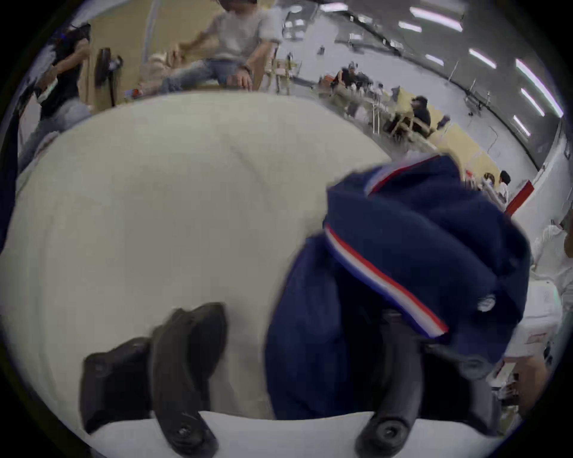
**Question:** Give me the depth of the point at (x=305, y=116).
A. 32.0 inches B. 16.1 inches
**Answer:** B. 16.1 inches

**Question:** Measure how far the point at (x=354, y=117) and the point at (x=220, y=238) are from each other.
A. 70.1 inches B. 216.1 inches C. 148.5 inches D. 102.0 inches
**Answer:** C. 148.5 inches

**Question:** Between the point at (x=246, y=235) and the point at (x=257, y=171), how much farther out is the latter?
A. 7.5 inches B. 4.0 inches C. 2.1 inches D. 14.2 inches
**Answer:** C. 2.1 inches

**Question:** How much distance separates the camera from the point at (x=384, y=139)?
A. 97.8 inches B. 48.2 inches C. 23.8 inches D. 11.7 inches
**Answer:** A. 97.8 inches

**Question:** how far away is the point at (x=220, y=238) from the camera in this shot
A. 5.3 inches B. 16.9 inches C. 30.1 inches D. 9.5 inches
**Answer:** A. 5.3 inches

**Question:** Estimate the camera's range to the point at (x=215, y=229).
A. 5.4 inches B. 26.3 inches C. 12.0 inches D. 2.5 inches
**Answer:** A. 5.4 inches

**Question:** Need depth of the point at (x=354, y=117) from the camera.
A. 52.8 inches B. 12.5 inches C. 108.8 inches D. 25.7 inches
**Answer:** C. 108.8 inches

